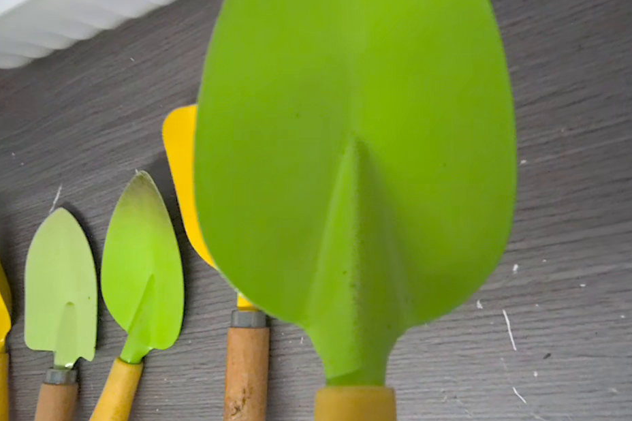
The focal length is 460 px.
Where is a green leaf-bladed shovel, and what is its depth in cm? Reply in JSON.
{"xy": [356, 99], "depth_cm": 9.1}
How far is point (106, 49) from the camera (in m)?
0.286
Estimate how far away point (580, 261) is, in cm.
18.2
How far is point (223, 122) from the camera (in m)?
0.088
